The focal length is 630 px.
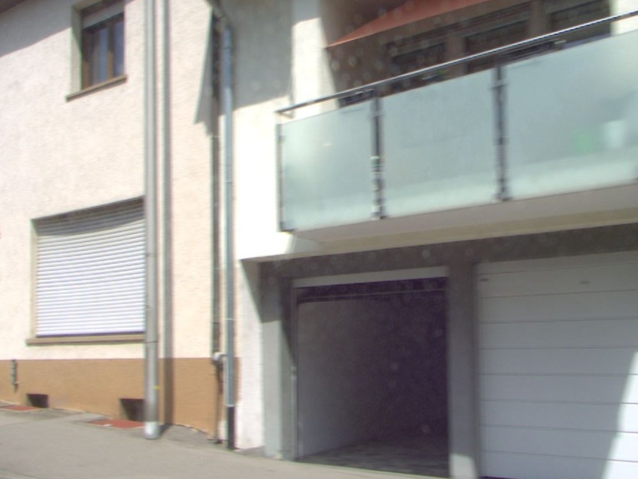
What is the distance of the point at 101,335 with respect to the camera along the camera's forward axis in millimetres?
9272

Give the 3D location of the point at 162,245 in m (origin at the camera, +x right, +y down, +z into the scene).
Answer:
(-2.10, 0.09, 8.73)

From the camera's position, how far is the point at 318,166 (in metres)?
6.66

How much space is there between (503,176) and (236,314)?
12.8ft

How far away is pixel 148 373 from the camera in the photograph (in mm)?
7597

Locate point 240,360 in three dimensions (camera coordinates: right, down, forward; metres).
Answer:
(-0.95, 1.42, 7.66)

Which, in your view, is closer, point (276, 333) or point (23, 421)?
point (276, 333)

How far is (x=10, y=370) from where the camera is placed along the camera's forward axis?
10612 mm

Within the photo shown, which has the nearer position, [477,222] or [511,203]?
[511,203]

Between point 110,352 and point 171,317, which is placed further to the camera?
point 110,352

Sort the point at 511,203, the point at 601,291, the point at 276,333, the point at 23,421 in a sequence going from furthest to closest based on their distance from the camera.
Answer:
the point at 23,421 → the point at 276,333 → the point at 601,291 → the point at 511,203

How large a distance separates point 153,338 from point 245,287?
123 centimetres

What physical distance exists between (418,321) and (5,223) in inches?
285

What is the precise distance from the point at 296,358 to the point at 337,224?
7.97 feet

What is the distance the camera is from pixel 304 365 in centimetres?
838

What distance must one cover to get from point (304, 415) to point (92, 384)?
3311 millimetres

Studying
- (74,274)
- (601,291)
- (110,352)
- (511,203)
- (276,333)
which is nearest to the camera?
(511,203)

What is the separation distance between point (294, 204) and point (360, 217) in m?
0.83

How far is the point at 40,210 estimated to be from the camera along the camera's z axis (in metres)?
10.5

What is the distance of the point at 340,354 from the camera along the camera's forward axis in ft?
29.8

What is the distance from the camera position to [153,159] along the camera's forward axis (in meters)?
8.02

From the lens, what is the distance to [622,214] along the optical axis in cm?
543

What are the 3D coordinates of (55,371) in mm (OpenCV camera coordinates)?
(-4042, 1963, 9857)
